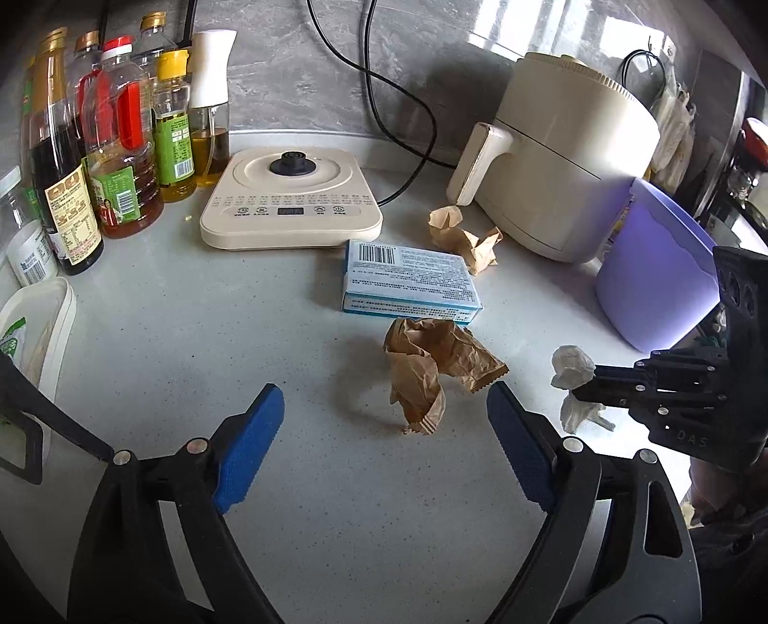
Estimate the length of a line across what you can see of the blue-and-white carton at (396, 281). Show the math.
Real size ≈ 10.6 cm
Edge pixels: (343, 275), (476, 290)
Size in pixels = sqrt((476 - 343)^2 + (290 - 275)^2) = 134 px
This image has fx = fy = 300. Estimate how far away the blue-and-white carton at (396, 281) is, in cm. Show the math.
Distance = focal length * real size / size in pixels = 300 * 10.6 / 134 = 23.7 cm
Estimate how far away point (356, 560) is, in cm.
10.7
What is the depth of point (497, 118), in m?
0.33
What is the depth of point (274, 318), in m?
0.20
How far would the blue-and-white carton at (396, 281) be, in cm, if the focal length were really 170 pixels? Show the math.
Distance = focal length * real size / size in pixels = 170 * 10.6 / 134 = 13.4 cm
